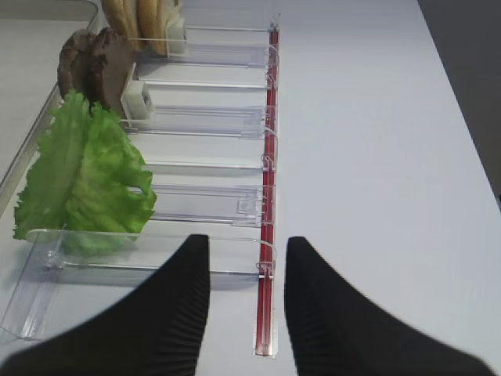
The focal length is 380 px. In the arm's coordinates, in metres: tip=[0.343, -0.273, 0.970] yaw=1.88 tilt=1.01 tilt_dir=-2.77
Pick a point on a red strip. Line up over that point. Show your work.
Red strip: at (270, 157)
Where the gripper would land: (274, 362)
Offset right in the picture ≈ 0.003 m
Offset up in the picture ≈ 0.181 m
Picture right, in the arm's axes = (cos(yaw), sin(yaw)) = (cos(1.88), sin(1.88)) = (-0.304, 0.953)
Picture up, in the arm's axes = (-sin(yaw), cos(yaw)) = (-0.953, -0.304)
Move = offset right × picture right + offset up × picture up = 0.003 × (-0.304, 0.953) + 0.181 × (-0.953, -0.304) = (-0.173, -0.052) m
Goal = tip + move = (0.343, -0.273) + (-0.173, -0.052) = (0.170, -0.325) m
Length of the move = √((-0.173)² + (-0.052)²) = 0.181 m
Lined up to begin with (within 0.02 m)? 0.181 ≥ 0.02, so no
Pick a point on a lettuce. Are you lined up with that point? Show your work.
Lettuce: at (87, 176)
Where the gripper would land: (274, 362)
Offset right in the picture ≈ -0.129 m
Offset up in the picture ≈ 0.113 m
Picture right, in the arm's axes = (cos(yaw), sin(yaw)) = (cos(1.88), sin(1.88)) = (-0.304, 0.953)
Picture up, in the arm's axes = (-sin(yaw), cos(yaw)) = (-0.953, -0.304)
Move = offset right × picture right + offset up × picture up = -0.129 × (-0.304, 0.953) + 0.113 × (-0.953, -0.304) = (-0.068, -0.157) m
Goal = tip + move = (0.343, -0.273) + (-0.068, -0.157) = (0.275, -0.430) m
Length of the move = √((-0.068)² + (-0.157)²) = 0.171 m
Lined up (within 0.02 m)? 0.171 ≥ 0.02, so no
